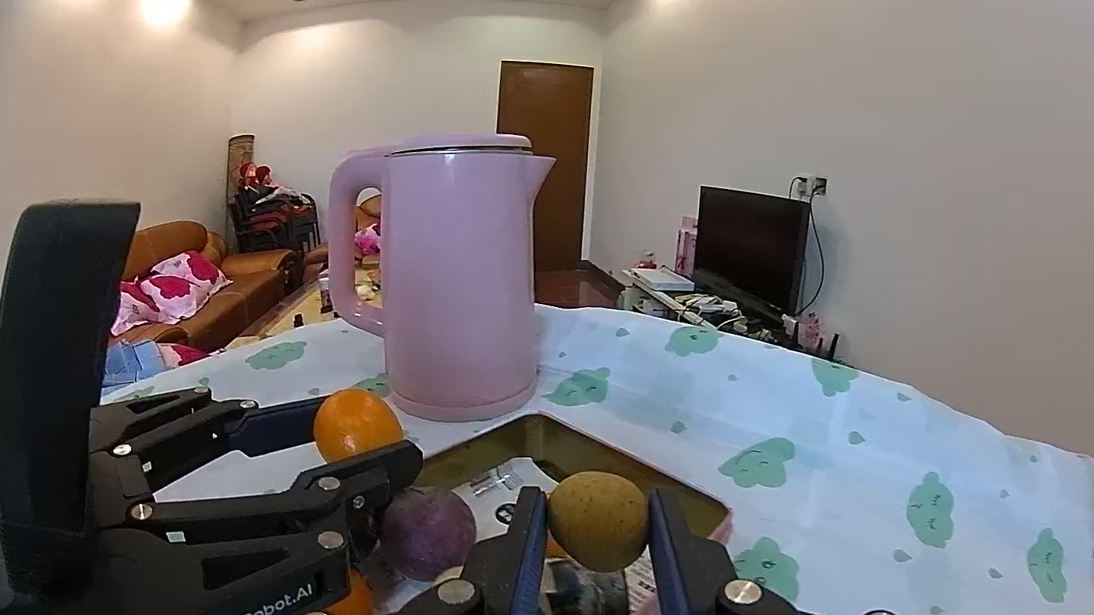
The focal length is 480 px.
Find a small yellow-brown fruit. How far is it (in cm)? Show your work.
Location: (598, 514)
Edge pixels: (598, 471), (598, 571)
Size in pixels = 571 - 471 = 100 px
True size ~ 2.5 cm
Distance = focal length * true size / size in pixels = 480 * 2.5 / 100 = 12.0 cm
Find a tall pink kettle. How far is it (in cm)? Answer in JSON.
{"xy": [457, 309], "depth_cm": 35.3}
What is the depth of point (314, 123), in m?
3.265
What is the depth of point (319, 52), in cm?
299.9
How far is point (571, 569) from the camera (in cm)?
19.3
